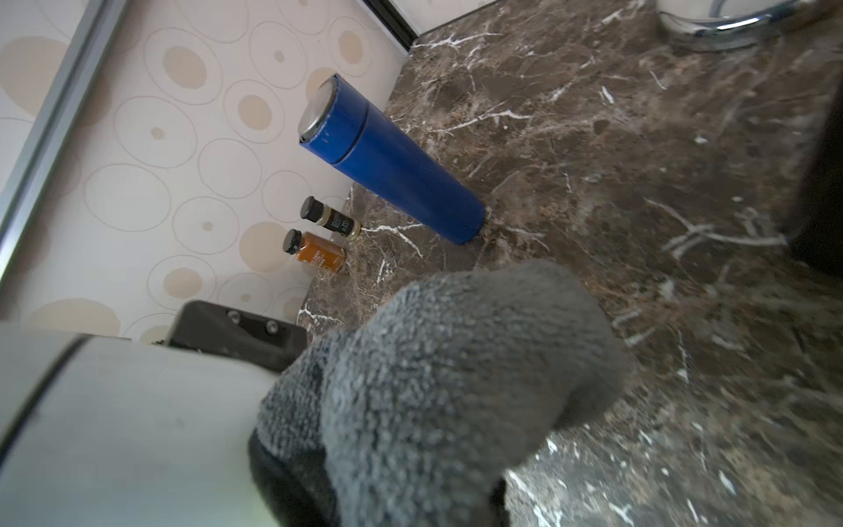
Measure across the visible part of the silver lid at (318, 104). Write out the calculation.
True size ≈ 5.8 cm
Edge pixels: (300, 141), (333, 76)
Size in the image = √((333 - 300)² + (141 - 76)²) = 73 px
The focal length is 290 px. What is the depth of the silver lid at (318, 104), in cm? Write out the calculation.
Distance = focal length · true size / size in the image = 290 · 5.8 / 73 = 23.0 cm
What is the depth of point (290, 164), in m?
0.63
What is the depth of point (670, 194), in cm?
24.7
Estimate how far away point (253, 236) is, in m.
0.62
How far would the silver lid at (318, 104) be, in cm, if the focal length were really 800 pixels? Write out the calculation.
Distance = focal length · true size / size in the image = 800 · 5.8 / 73 = 63.6 cm
